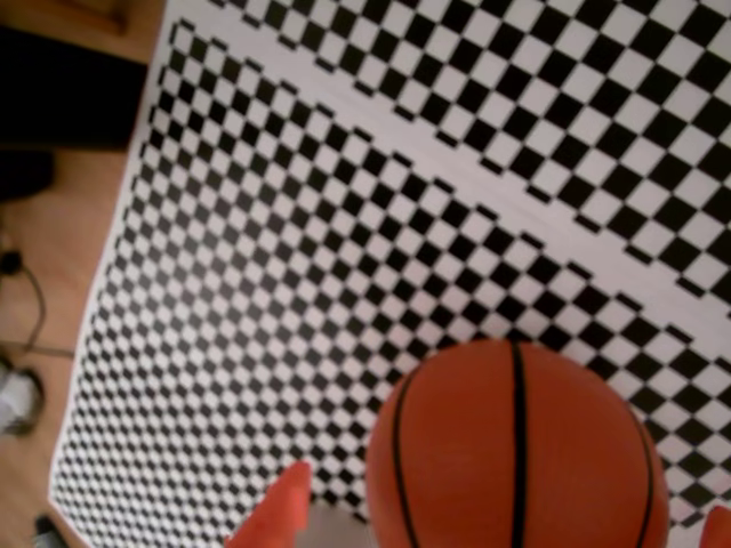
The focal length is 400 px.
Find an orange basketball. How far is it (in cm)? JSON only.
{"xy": [504, 448], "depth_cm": 6.5}
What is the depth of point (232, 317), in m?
0.142
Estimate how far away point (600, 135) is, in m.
0.090
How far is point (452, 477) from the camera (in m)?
0.067
